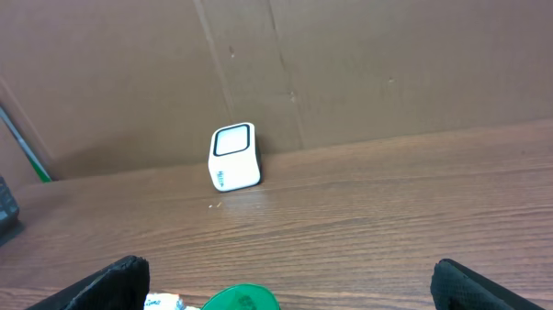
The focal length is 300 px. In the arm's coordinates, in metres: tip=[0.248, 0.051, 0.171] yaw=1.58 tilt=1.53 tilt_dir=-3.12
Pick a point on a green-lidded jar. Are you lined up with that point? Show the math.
Green-lidded jar: pixel (242, 308)
Spot straight below the gripper: below the image
Offset right in the image ≈ -0.057 m
Offset up in the image ≈ 0.067 m
Image right, in the arm's axes = (cos(yaw), sin(yaw)) = (cos(1.58), sin(1.58)) = (-0.009, 1.000)
Image up, in the arm's axes = (-sin(yaw), cos(yaw)) = (-1.000, -0.009)
Move = offset right * image right + offset up * image up = -0.057 * (-0.009, 1.000) + 0.067 * (-1.000, -0.009) = (-0.066, -0.058) m
Goal = tip + move = (0.248, 0.051) + (-0.066, -0.058) = (0.182, -0.007) m
Length of the move = sqrt((-0.066)^2 + (-0.058)^2) = 0.088 m
Lined up (within 0.02 m)? 0.088 >= 0.02, so no
